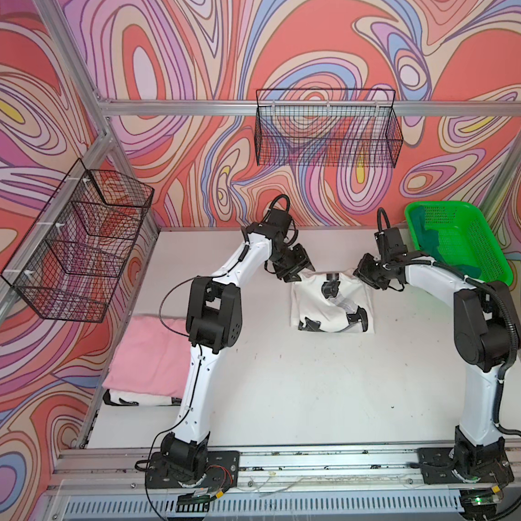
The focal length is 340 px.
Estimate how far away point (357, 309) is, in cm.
97.5
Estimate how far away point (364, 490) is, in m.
0.723
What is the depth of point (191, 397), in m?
0.639
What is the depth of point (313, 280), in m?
1.025
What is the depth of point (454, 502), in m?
0.711
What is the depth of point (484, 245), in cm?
111.4
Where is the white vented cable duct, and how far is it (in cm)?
(431, 504), 70.8 cm
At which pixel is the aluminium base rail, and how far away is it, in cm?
(350, 472), 74.3 cm
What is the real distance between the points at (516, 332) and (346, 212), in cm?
78.0
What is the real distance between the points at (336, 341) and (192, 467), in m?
0.463
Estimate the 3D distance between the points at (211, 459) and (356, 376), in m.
0.398
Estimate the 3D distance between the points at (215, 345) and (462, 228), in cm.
99.9
